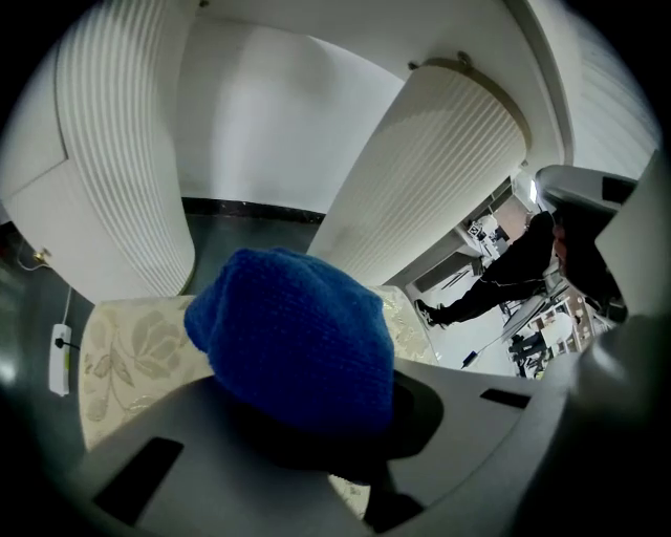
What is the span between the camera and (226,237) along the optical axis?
582 mm

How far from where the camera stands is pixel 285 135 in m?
0.447

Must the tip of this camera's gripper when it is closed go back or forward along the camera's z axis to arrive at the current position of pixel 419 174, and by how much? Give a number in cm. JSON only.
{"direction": "forward", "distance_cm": 10.6}

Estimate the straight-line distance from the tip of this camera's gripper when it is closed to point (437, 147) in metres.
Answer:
0.290

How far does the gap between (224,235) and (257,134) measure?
1.347 feet

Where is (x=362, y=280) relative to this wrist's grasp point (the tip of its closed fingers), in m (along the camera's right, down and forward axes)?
(0.067, -0.022, 0.321)

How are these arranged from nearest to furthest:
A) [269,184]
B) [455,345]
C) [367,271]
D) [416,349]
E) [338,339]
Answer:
[338,339], [416,349], [367,271], [269,184], [455,345]

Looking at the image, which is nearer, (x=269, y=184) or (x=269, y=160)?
(x=269, y=160)

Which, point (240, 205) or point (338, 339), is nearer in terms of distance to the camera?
point (338, 339)

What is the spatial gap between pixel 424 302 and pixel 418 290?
20.2 cm

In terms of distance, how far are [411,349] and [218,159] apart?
74.5 centimetres

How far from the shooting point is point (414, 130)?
0.617 feet

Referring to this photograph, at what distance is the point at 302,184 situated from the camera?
0.638 meters

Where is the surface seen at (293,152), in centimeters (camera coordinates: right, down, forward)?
(-15.8, -44.2, 50.9)

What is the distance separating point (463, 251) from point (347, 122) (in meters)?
0.903

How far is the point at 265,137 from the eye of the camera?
16.95 inches

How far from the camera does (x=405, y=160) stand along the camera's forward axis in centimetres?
21.9

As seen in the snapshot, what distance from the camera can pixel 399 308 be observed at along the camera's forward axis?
0.548ft

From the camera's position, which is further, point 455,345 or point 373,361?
point 455,345

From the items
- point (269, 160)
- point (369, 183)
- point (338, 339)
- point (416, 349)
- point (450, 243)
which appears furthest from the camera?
point (450, 243)

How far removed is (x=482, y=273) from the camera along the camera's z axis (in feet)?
3.013

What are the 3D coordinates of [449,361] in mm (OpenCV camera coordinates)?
(1047, 845, 1145)

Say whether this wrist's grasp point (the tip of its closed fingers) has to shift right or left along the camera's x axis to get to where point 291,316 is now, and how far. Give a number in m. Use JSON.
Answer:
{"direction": "left", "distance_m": 0.024}

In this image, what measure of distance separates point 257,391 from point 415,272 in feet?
3.480

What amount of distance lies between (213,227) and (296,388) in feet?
2.501

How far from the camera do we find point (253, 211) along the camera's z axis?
2.187ft

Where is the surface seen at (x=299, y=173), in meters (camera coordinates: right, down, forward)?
(-0.148, -0.400, 0.592)
